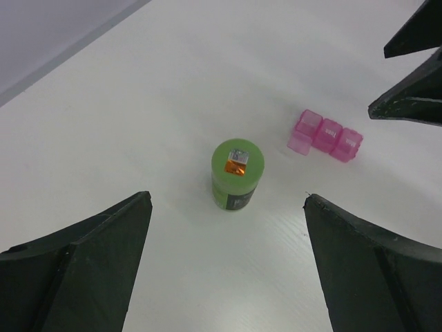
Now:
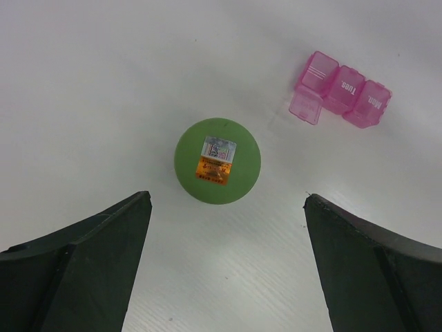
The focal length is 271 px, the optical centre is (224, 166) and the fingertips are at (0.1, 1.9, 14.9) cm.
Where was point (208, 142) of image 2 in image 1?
[232, 151]
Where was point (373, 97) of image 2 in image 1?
[350, 139]
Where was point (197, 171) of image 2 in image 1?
[225, 168]
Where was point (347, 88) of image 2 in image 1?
[330, 133]
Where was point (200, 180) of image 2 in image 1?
[227, 173]
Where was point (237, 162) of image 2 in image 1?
[249, 164]
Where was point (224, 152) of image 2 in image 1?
[242, 157]
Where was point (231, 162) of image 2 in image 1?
[245, 163]
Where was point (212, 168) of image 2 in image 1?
[234, 166]
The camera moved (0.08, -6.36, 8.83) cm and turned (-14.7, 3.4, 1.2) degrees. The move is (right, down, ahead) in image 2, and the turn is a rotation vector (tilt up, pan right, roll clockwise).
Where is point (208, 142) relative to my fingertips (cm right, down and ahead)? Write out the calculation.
Match in image 1: (232, 151)
Lens distortion: small
Corrected for the turn = (232, 151) rotated by (14.7, -3.4, -1.2) degrees = (215, 79)
Parallax in y = 79 − 142 = -63 px
Pixels from centre = 79 − 166 = -87 px
Depth = (focal length × move down − pixels from centre × move ahead) / parallax = (271 × (-6.36) − (-87) × 8.83) / (-63) = (-1723.56 − (-768.21)) / (-63) = -955.35 / (-63) = 15.2 cm
Right of the camera = (x − centre x) × depth / focal length = (208 − 224) × 15.2 / 271 = -0.9 cm
Down from the camera = (y − centre y) × depth / focal length = (142 − 166) × 15.2 / 271 = -1.3 cm
Offset = (right, down, depth) − fingertips = (-0.9, -1.3, 15.2) − (0.1, 1.9, 14.9) = (-1.0, -3.2, 0.3) cm
Would the fingertips close on that exact spot? no
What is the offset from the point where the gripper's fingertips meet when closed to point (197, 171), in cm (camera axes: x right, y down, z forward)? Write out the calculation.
Match in image 1: (225, 168)
Lens distortion: small
Corrected for the turn = (225, 168) rotated by (14.7, -3.4, -1.2) degrees = (208, 97)
Parallax in y = 97 − 171 = -74 px
Pixels from centre = 97 − 166 = -69 px
Depth = (focal length × move down − pixels from centre × move ahead) / parallax = (271 × (-6.36) − (-69) × 8.83) / (-74) = (-1723.56 − (-609.27)) / (-74) = -1114.29 / (-74) = 15.1 cm
Right of the camera = (x − centre x) × depth / focal length = (197 − 224) × 15.1 / 271 = -1.5 cm
Down from the camera = (y − centre y) × depth / focal length = (171 − 166) × 15.1 / 271 = 0.3 cm
Offset = (right, down, depth) − fingertips = (-1.5, 0.3, 15.1) − (0.1, 1.9, 14.9) = (-1.6, -1.6, 0.2) cm
Would the fingertips close on that exact spot? maybe
